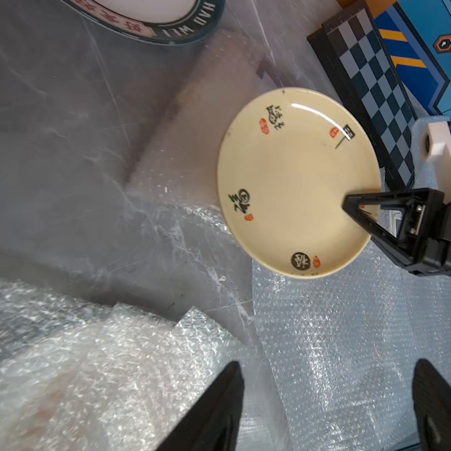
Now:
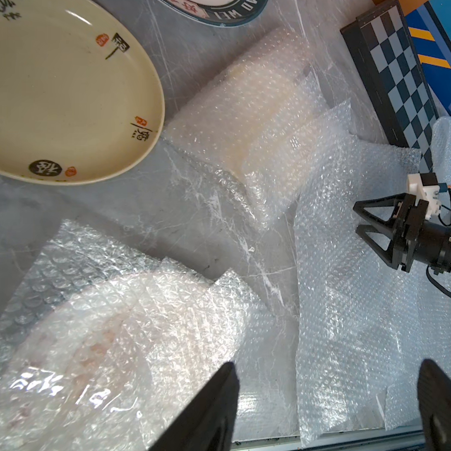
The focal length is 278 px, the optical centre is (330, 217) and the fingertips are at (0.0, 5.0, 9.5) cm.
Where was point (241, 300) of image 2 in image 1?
[209, 339]
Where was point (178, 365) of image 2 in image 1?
[141, 420]
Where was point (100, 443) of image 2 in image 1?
out of view
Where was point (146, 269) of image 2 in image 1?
[95, 319]
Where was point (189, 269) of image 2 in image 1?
[146, 313]
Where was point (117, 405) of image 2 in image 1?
out of view
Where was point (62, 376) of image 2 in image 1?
out of view
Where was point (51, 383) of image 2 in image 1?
out of view
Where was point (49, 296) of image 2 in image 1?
out of view
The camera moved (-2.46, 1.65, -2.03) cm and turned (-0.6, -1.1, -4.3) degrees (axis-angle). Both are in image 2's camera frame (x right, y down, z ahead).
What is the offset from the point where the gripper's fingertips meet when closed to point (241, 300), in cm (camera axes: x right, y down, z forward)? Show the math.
In image 1: (209, 339)
Lens distortion: small
With the camera's turn undone = (209, 339) rotated by (0.6, 1.1, 4.3) degrees = (207, 325)
Parallax in x = 207 - 241 = -34 px
Pixels from centre = 207 - 330 = -123 px
Depth = (focal length * move right - pixels from centre * move ahead) / parallax = (278 * (-2.46) - (-123) * (-2.03)) / (-34) = (-683.88 - 249.69) / (-34) = -933.57 / (-34) = 27.5 cm
Right of the camera ~ -8.8 cm
Down from the camera ~ 7.6 cm
From the fingertips = (right, down, depth) - fingertips = (-8.8, 7.6, 27.5) - (0.0, 5.0, 9.5) = (-8.8, 2.6, 18.0) cm
Would the fingertips close on that exact spot? no
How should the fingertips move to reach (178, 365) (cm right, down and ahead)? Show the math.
In image 1: (141, 420)
Lens distortion: small
With the camera's turn undone = (141, 420) rotated by (0.6, 1.1, 4.3) degrees = (136, 399)
Parallax in x = 136 - 178 = -42 px
Pixels from centre = 136 - 330 = -194 px
Depth = (focal length * move right - pixels from centre * move ahead) / parallax = (278 * (-2.46) - (-194) * (-2.03)) / (-42) = (-683.88 - 393.82) / (-42) = -1077.7 / (-42) = 25.7 cm
Right of the camera ~ -14.0 cm
Down from the camera ~ 12.8 cm
From the fingertips = (right, down, depth) - fingertips = (-14.0, 12.8, 25.7) - (0.0, 5.0, 9.5) = (-14.0, 7.8, 16.2) cm
Would the fingertips close on that exact spot? no
